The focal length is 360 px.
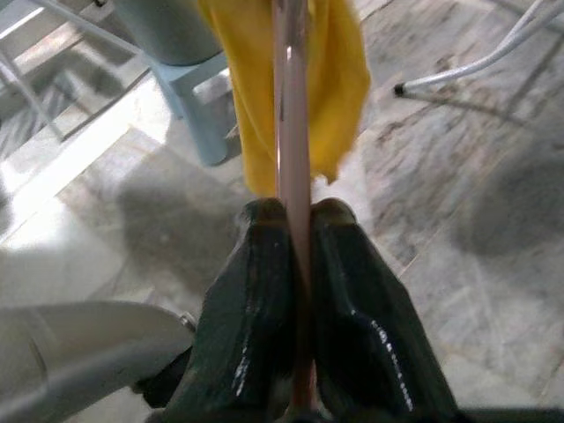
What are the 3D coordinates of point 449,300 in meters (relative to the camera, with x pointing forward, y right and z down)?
(0.734, 0.345, 0.187)

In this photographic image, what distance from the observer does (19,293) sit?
93.5cm

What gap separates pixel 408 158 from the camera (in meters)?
0.904

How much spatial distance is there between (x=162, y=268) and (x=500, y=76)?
3.357ft

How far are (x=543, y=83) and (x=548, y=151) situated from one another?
21.0cm

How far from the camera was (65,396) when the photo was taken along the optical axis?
0.300 metres

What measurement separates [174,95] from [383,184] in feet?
1.799

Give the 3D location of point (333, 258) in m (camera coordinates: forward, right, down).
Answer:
(0.066, 0.010, 0.009)

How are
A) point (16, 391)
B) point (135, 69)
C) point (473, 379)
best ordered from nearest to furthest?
1. point (16, 391)
2. point (473, 379)
3. point (135, 69)

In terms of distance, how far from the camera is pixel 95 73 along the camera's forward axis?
131.9cm

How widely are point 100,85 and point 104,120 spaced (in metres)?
0.180

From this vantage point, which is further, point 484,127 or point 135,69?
point 135,69

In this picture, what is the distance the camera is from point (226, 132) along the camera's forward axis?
107.0 centimetres

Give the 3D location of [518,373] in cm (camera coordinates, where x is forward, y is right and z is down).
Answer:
(65.4, 43.2, 29.8)

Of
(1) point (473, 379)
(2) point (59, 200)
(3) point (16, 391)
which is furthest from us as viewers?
(2) point (59, 200)

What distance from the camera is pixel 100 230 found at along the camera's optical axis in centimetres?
98.3

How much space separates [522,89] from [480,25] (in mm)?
271

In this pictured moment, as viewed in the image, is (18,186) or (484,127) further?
(18,186)

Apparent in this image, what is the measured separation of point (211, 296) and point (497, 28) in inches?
50.67

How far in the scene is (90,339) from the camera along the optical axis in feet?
1.076

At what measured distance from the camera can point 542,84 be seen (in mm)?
927

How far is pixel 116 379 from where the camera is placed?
1.144ft

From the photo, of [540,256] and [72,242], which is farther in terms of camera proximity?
[72,242]
